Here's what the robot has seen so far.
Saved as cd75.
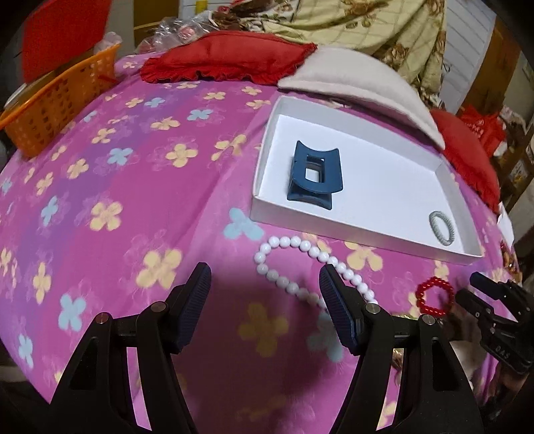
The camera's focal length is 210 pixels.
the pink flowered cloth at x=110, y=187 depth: 17.8 cm
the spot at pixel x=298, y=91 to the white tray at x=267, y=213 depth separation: 18.4 cm
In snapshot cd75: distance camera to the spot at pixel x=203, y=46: 33.5 cm
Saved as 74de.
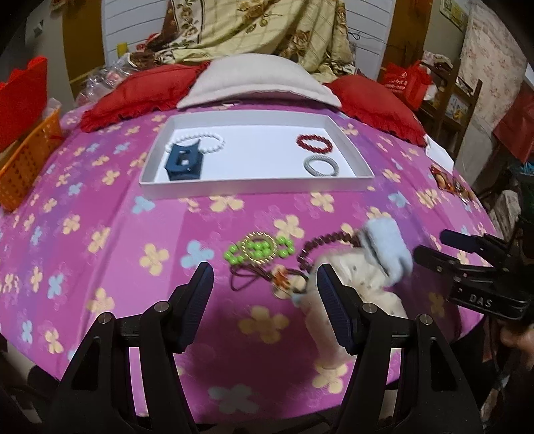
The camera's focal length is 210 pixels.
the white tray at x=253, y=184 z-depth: 25.8 cm
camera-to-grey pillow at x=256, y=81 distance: 42.9 cm
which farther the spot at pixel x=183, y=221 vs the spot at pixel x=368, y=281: the spot at pixel x=183, y=221
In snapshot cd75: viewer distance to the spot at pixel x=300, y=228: 17.5 cm
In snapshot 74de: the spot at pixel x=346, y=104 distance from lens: 50.8 cm
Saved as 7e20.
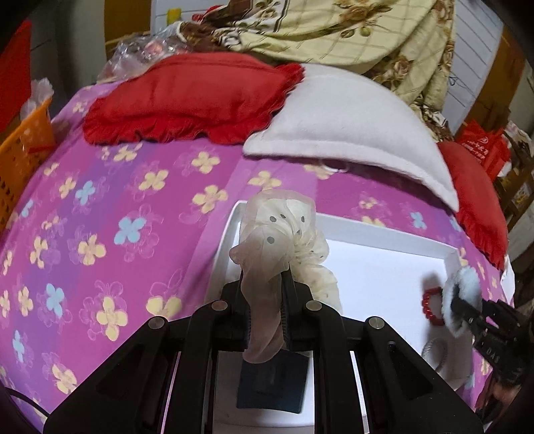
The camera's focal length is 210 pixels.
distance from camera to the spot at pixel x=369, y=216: 25.4 cm
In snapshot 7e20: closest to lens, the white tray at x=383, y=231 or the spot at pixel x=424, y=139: the white tray at x=383, y=231
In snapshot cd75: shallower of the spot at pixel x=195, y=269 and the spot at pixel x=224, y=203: the spot at pixel x=195, y=269
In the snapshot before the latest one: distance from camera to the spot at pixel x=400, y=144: 44.3 cm
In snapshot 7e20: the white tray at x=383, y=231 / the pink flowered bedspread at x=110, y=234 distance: 30.3 cm
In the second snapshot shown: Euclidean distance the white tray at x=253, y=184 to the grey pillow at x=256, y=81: 34.2 cm
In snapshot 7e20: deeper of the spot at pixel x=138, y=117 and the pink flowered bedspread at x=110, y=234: the spot at pixel x=138, y=117
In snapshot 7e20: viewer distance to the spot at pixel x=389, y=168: 25.8 cm
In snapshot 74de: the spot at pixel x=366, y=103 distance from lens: 48.2 cm
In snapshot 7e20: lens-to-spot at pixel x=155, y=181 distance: 22.8 cm
